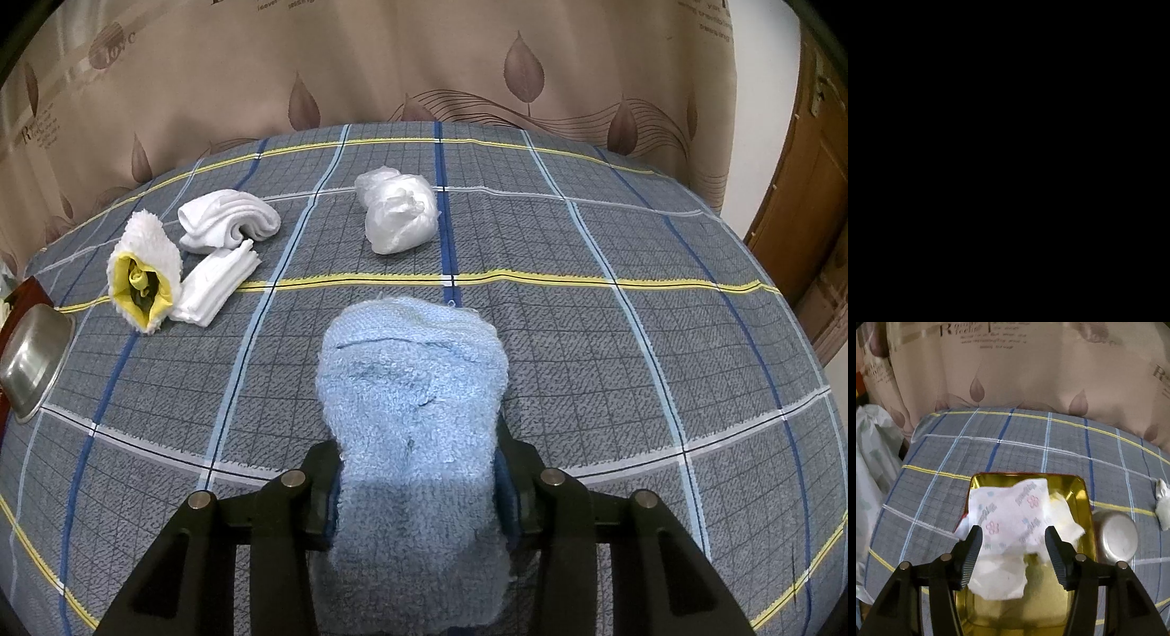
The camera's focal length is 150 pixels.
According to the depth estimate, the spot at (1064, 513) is eighteen centimetres from the camera.
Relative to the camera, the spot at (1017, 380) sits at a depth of thirty-two centimetres.
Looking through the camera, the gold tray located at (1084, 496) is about twenty centimetres away.
